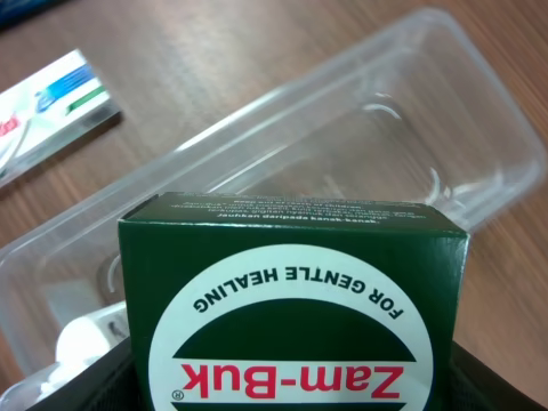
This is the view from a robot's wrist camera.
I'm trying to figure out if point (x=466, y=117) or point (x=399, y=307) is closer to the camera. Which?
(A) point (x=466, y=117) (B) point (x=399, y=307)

B

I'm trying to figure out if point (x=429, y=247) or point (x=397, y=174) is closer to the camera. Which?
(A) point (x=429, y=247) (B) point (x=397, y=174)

A

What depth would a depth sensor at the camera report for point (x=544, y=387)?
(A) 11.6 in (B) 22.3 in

A

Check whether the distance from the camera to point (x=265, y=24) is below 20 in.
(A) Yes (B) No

A

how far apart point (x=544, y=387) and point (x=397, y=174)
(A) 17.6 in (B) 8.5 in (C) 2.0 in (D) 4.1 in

B

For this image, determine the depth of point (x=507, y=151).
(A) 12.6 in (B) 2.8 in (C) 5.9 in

A

